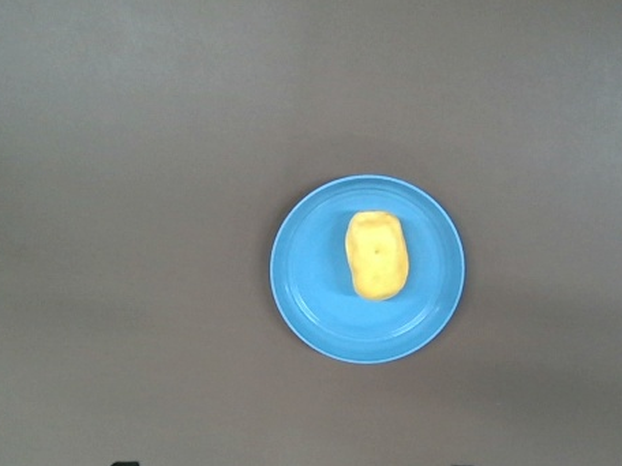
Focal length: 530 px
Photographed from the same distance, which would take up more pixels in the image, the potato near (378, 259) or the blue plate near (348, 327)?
the blue plate
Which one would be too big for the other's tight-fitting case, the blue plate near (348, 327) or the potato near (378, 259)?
the blue plate
